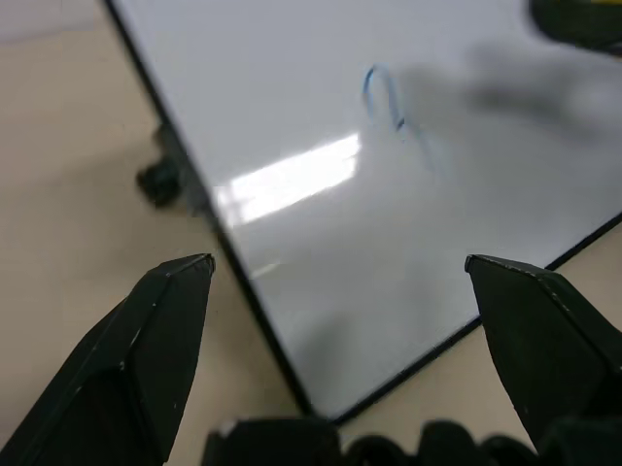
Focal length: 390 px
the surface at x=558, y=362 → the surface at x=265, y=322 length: 4 inches
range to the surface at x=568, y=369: 3 inches
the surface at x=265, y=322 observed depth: 6 inches
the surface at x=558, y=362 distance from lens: 3 inches
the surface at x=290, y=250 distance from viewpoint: 6 inches
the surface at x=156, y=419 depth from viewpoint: 3 inches
